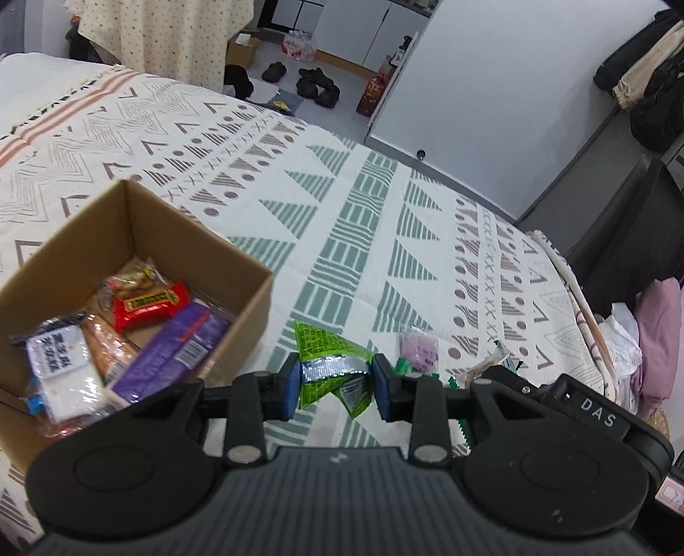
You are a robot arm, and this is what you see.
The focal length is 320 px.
- What depth would a depth sensor at the camera report for the spot at (339, 349)? A rough figure will do.
- Close to 14cm.
- Which one is deeper in the image, the spot at (310, 155) or the spot at (275, 78)?
- The spot at (275, 78) is the farther one.
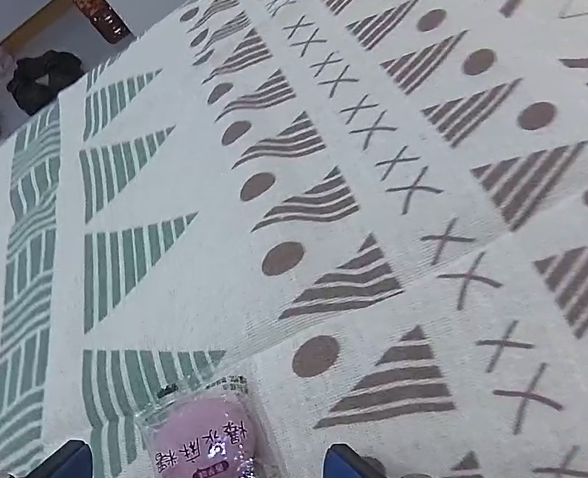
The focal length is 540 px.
- What depth would a depth sensor at the camera report for the spot at (363, 131)? A rough figure will do.
- Close to 25cm.
- Which one is deeper in the image, the spot at (535, 300) or the spot at (342, 265)?
- The spot at (342, 265) is the farther one.
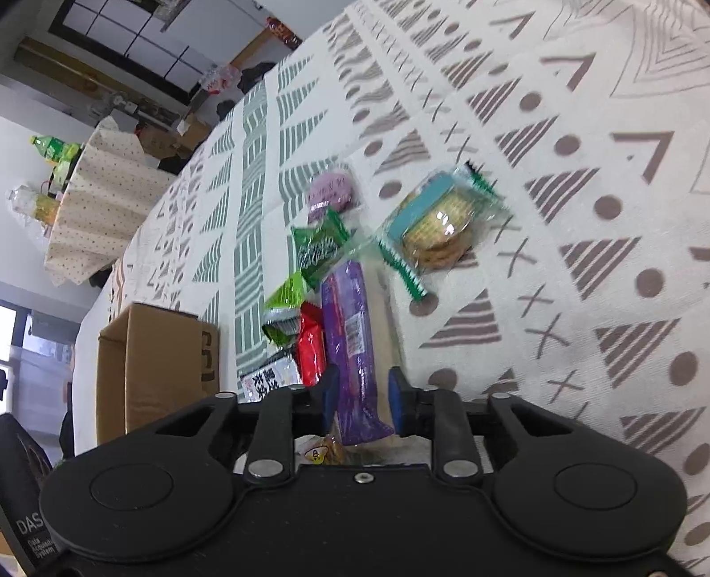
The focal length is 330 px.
- What depth would a depth sensor at the camera report for the spot at (421, 305)? A rough figure will do.
- Close to 19cm.
- Which one is deeper in the image, the spot at (285, 253) or the spot at (492, 537)?
- The spot at (285, 253) is the farther one.
